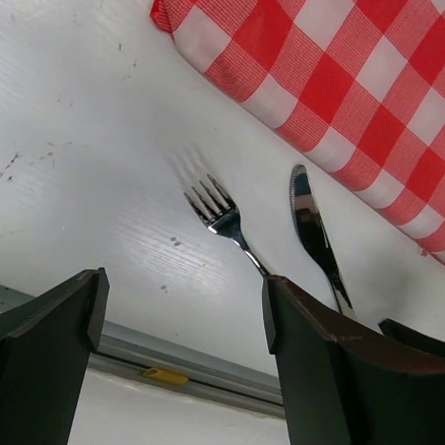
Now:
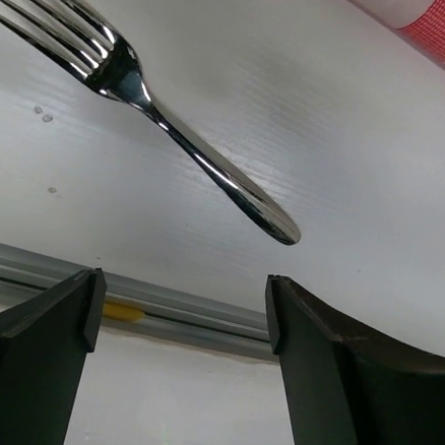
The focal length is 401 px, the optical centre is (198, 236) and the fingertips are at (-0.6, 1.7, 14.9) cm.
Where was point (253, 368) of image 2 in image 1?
[261, 421]
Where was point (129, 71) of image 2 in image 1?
[233, 221]
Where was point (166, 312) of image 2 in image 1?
[203, 378]
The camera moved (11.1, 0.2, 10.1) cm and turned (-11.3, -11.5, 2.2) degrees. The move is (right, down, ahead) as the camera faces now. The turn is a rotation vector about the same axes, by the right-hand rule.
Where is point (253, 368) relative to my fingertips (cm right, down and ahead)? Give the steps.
In image 1: (261, 421)
Lens distortion: small
With the camera's turn undone = (261, 421) rotated by (11.3, 11.5, -2.2) degrees = (346, 335)
Shift in x = 346 - 253 = 93 px
Pixels from centre = 346 - 198 = 148 px
Depth = (focal length * move right - pixels from centre * move ahead) / shift = (401 * 11.1 - 148 * 10.1) / 93 = (4451.1 - 1494.8) / 93 = 2956.3 / 93 = 31.8 cm
Right of the camera = (x - centre x) * depth / focal length = (253 - 198) * 31.8 / 401 = 4.4 cm
Down from the camera = (y - centre y) * depth / focal length = (368 - 236) * 31.8 / 401 = 10.5 cm
From the fingertips = (right, down, depth) - fingertips = (4.4, 10.5, 31.8) - (-0.6, 1.7, 14.9) = (5.0, 8.8, 16.9) cm
Between the fingers? no
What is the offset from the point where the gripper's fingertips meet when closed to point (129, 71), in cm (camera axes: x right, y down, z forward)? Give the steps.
In image 1: (233, 221)
Lens distortion: small
With the camera's turn undone = (233, 221) rotated by (11.3, 11.5, -2.2) degrees = (317, 135)
Shift in x = 317 - 129 = 188 px
Pixels from centre = 317 - 198 = 119 px
Depth = (focal length * move right - pixels from centre * move ahead) / shift = (401 * 11.1 - 119 * 10.1) / 188 = (4451.1 - 1201.9) / 188 = 3249.2 / 188 = 17.3 cm
Right of the camera = (x - centre x) * depth / focal length = (129 - 198) * 17.3 / 401 = -3.0 cm
Down from the camera = (y - centre y) * depth / focal length = (71 - 236) * 17.3 / 401 = -7.1 cm
From the fingertips = (right, down, depth) - fingertips = (-3.0, -7.1, 17.3) - (-0.6, 1.7, 14.9) = (-2.4, -8.8, 2.4) cm
Between the fingers? no
